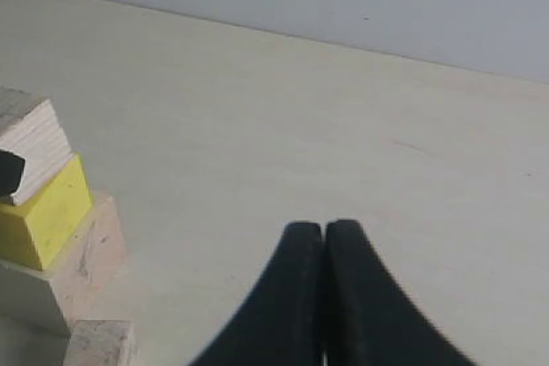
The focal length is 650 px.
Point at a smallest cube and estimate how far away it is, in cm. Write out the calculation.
Location: (102, 345)
Opposite edges: (65, 360), (133, 360)
Apparent size = 133 - 65 = 68 px
Actual size ≈ 4.6 cm
Distance from the camera = focal length * actual size / apparent size = 650 * 4.6 / 68 = 44.0 cm
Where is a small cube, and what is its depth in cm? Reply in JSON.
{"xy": [8, 120], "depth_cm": 39.7}
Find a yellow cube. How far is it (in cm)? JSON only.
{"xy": [25, 233], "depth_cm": 41.7}
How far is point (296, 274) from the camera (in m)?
0.094
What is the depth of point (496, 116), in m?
0.691
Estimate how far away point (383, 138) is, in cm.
66.0
